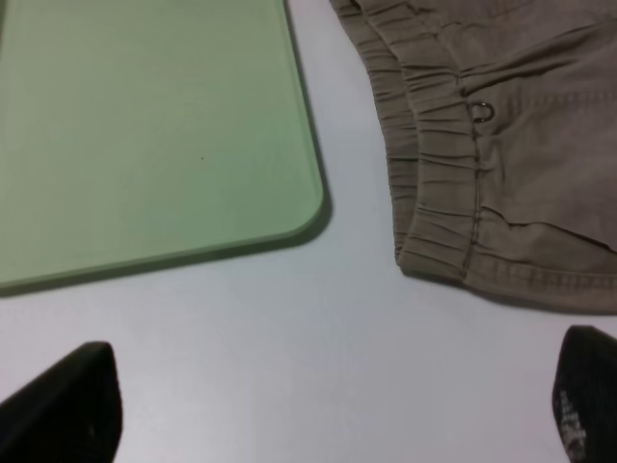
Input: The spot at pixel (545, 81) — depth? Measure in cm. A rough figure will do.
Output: Approximately 43 centimeters.
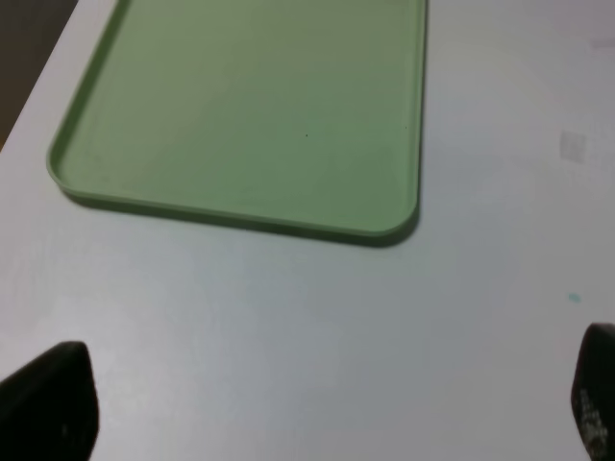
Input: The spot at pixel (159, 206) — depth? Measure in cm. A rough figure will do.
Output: Approximately 40 centimeters.
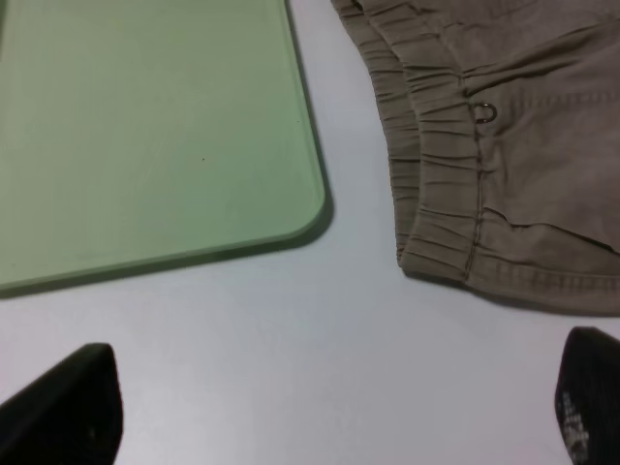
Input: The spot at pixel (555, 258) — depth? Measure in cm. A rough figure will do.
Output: Approximately 38 centimeters.
